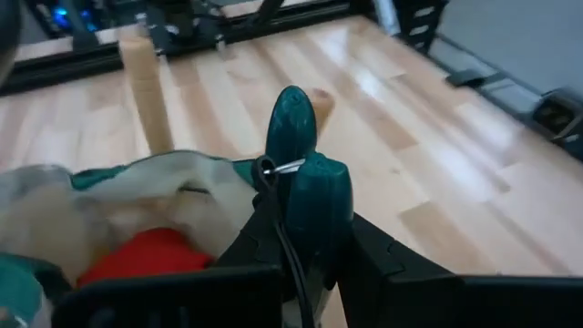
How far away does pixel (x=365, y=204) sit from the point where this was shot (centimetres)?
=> About 31.2 cm.
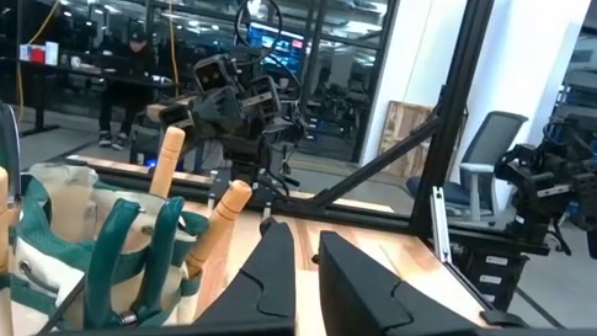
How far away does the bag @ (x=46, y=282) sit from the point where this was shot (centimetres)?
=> About 23.5 cm.
